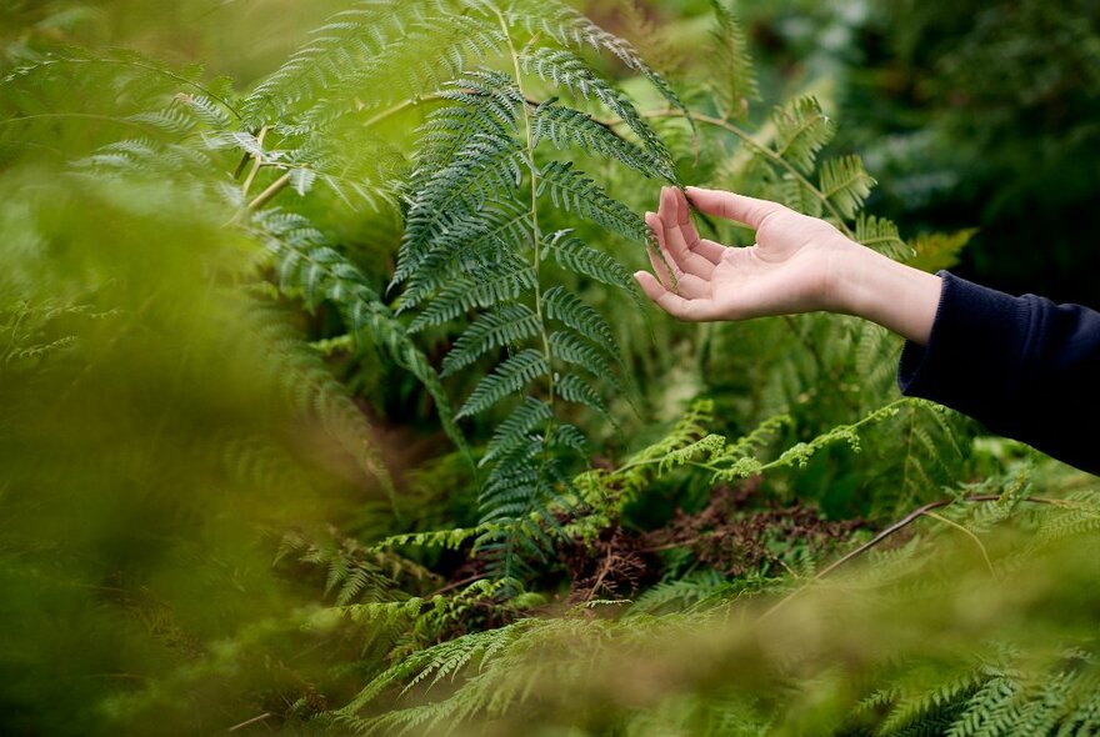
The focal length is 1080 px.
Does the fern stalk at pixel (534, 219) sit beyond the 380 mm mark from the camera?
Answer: yes
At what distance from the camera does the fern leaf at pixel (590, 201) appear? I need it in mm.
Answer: 894 mm
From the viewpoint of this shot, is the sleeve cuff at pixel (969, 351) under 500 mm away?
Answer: no
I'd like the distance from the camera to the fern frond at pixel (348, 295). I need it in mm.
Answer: 781 mm
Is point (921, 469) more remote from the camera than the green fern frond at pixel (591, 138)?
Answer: yes
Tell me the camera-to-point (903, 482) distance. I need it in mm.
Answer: 1063 mm
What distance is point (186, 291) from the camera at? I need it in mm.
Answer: 771 mm
